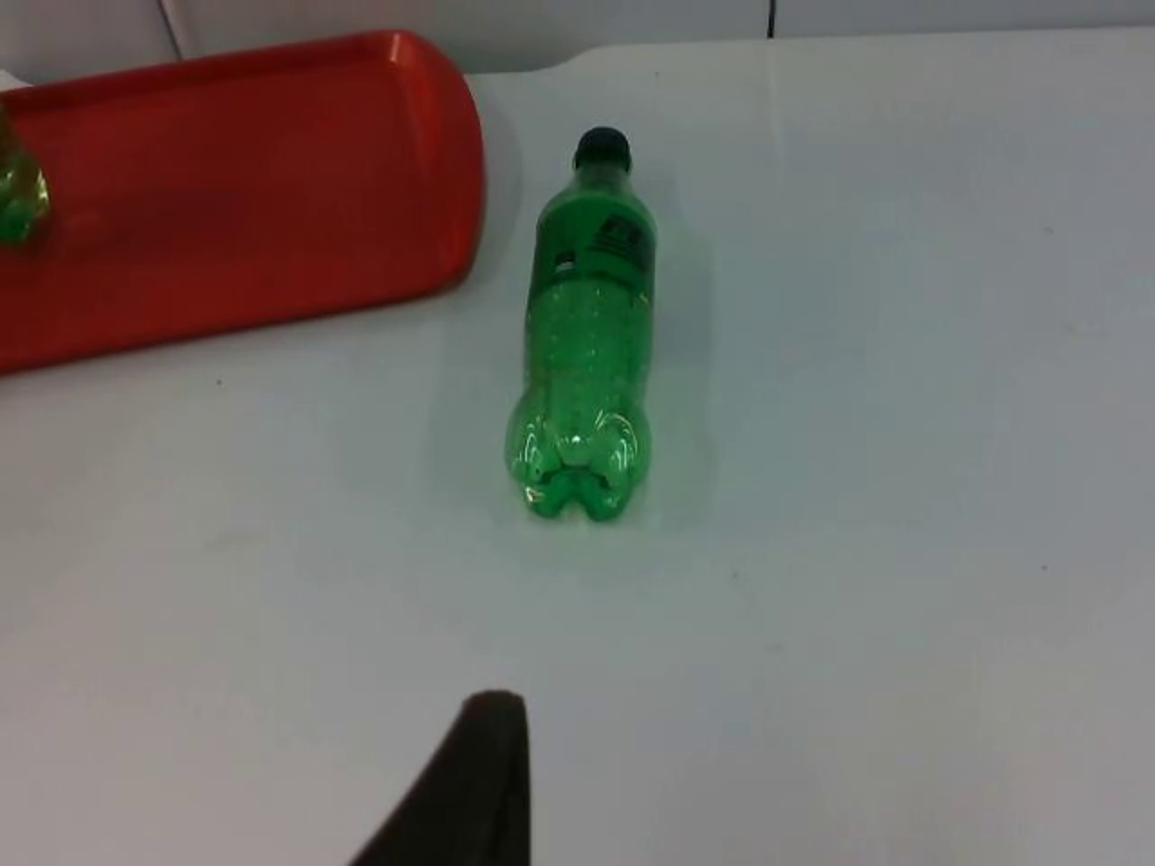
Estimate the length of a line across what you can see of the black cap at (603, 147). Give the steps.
True size ≈ 2.7 cm
Opposite edges: (579, 146), (629, 149)
Size in the image = sqrt((629 - 579)^2 + (149 - 146)^2) = 50 px
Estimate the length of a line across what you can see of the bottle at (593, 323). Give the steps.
True size ≈ 5.8 cm
Opposite edges: (525, 321), (652, 325)
Size in the image = sqrt((652 - 525)^2 + (325 - 321)^2) = 127 px
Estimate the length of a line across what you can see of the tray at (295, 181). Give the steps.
True size ≈ 25.3 cm
Opposite edges: (49, 224), (481, 147)
Size in the image = sqrt((481 - 49)^2 + (224 - 147)^2) = 439 px
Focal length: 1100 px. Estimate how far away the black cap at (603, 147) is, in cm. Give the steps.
Distance = focal length * true size / size in the image = 1100 * 2.7 / 50 = 59.4 cm
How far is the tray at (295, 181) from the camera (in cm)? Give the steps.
Distance = focal length * true size / size in the image = 1100 * 25.3 / 439 = 63.4 cm
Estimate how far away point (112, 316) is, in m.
0.58
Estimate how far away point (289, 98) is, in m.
0.71
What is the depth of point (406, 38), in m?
0.71
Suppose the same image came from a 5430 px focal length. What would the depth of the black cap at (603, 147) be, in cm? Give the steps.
Distance = focal length * true size / size in the image = 5430 * 2.7 / 50 = 293.2 cm
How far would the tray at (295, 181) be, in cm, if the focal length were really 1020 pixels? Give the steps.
Distance = focal length * true size / size in the image = 1020 * 25.3 / 439 = 58.8 cm
